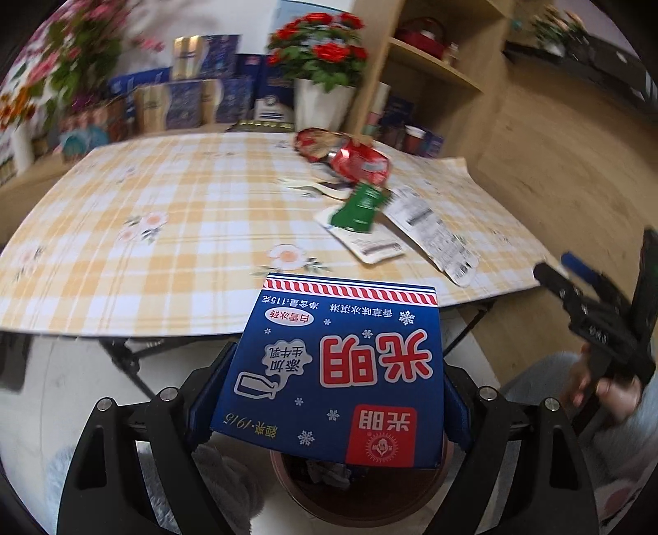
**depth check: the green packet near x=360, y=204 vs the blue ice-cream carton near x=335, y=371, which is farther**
the green packet

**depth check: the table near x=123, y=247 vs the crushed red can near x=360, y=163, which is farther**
the crushed red can

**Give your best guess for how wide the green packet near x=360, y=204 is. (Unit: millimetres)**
approx. 38 millimetres

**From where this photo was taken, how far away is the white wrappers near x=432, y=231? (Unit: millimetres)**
approx. 333 millimetres

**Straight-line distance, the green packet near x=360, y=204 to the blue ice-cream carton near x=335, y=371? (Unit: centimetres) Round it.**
approx. 23 centimetres

